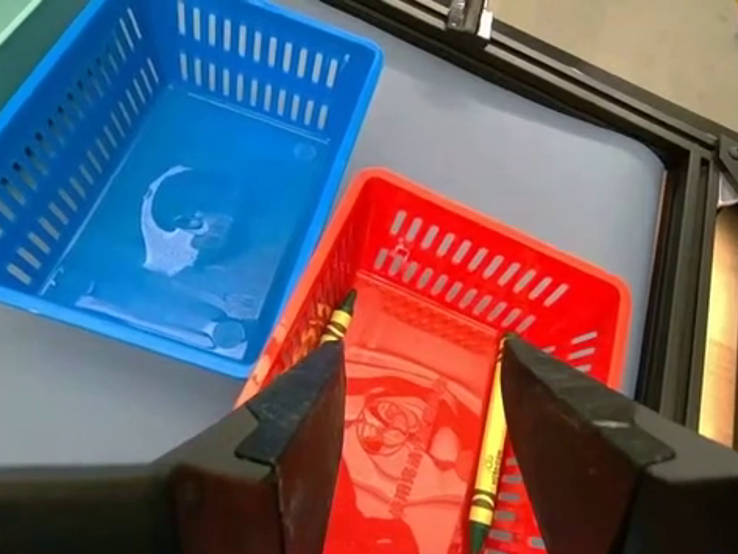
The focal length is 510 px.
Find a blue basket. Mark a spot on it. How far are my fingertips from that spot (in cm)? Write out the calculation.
Where the fingertips would meet: at (430, 366), depth ≈ 10.9 cm
Blue basket: at (124, 216), depth ≈ 22.0 cm
Ahead = object depth − fingertip depth = 22.0 − 10.9 = 11.1 cm
Right of the fingertips ≈ -12.3 cm
Down from the fingertips ≈ -4.6 cm
Straight-line distance = √(ahead² + right² + down²) = √(11.1² + (-12.3)² + (-4.6)²) = 17.2 cm
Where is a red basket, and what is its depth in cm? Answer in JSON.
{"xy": [461, 281], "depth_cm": 21.8}
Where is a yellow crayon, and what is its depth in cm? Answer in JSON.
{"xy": [487, 481], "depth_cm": 19.9}
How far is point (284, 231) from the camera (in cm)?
23.3
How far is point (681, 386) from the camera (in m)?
0.238
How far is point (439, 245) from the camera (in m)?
0.204
